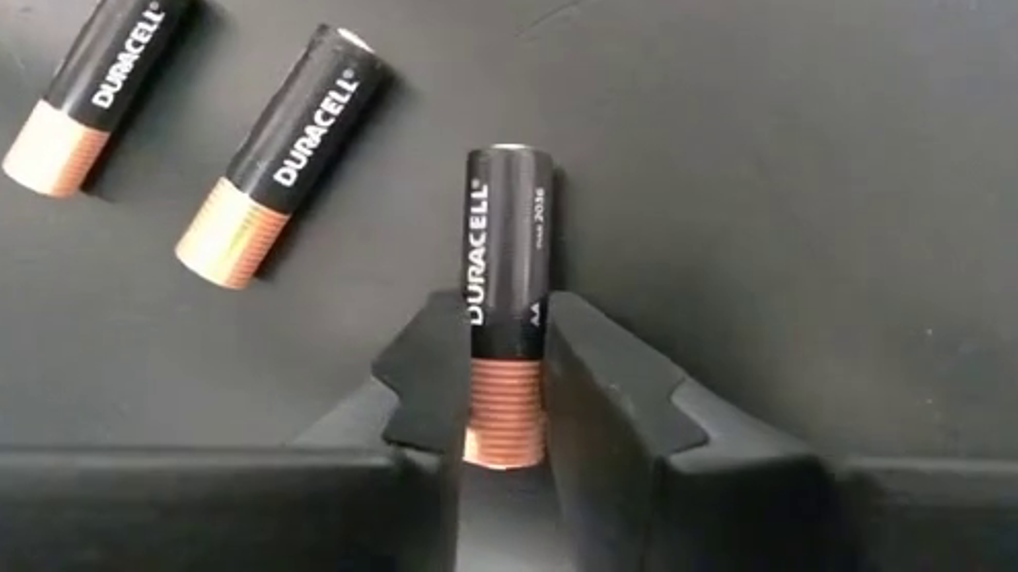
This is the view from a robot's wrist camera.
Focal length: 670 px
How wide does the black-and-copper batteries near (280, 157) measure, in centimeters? 1.3 centimeters
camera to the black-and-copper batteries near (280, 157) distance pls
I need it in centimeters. 10.3 centimeters
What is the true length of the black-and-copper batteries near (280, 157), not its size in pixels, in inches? 1.8 inches
